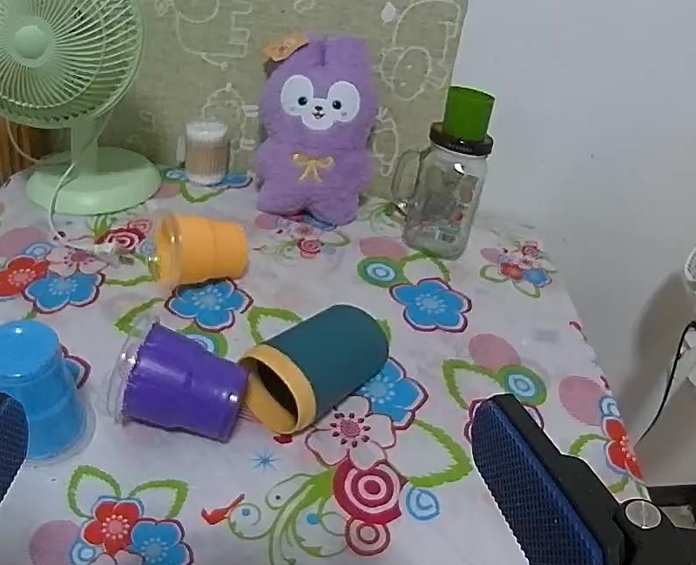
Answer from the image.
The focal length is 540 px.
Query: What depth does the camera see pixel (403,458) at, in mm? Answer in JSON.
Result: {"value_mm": 373}
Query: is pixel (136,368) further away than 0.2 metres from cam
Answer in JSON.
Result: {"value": true}
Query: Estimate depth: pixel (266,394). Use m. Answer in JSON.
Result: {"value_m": 0.381}
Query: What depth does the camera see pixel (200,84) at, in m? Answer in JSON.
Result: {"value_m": 0.656}
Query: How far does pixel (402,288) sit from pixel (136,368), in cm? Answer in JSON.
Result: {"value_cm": 31.0}
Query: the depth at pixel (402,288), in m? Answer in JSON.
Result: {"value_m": 0.555}
